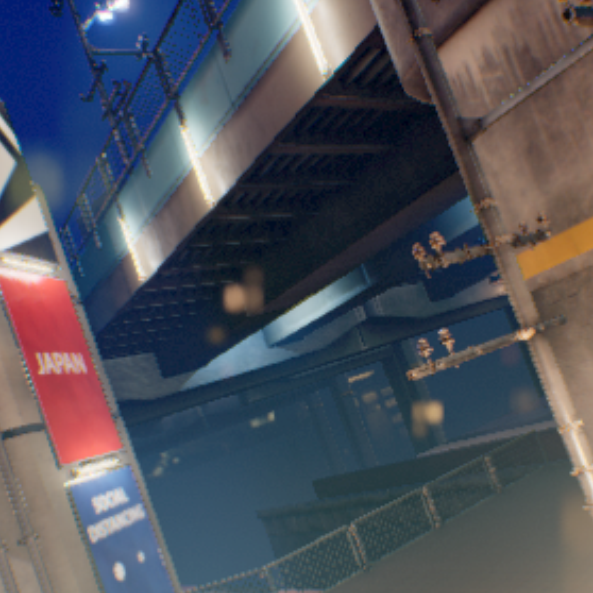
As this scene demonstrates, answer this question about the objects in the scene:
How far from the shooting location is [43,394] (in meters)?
14.2

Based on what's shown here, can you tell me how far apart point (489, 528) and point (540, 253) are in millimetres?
9262

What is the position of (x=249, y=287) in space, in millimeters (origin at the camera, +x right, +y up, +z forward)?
(-1416, 158, 22287)

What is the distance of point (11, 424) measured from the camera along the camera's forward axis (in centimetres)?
1320

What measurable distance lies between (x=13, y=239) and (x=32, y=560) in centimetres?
696

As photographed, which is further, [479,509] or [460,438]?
[460,438]

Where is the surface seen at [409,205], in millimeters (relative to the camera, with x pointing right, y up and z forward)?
(2651, 2022, 15754)

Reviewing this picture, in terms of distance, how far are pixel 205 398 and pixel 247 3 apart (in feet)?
70.2

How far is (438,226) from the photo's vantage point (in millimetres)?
22348

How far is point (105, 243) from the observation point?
2201cm

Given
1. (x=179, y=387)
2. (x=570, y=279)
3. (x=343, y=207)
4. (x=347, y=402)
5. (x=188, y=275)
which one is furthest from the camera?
(x=347, y=402)

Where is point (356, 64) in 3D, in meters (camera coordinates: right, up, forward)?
(1.12, 4.05, 12.56)

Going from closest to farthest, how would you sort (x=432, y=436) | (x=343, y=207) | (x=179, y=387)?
(x=343, y=207) < (x=179, y=387) < (x=432, y=436)

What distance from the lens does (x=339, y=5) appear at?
37.4ft

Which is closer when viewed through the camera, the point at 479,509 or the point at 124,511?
the point at 124,511

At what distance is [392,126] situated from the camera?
15.2 meters

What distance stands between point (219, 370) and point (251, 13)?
20.0 meters

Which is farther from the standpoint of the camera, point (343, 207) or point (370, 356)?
point (370, 356)

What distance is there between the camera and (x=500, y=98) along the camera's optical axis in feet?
27.1

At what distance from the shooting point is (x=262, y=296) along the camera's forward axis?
71.4 ft

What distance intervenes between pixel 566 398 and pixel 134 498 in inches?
471

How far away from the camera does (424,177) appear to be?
49.8 ft

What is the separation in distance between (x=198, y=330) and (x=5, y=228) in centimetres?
1119
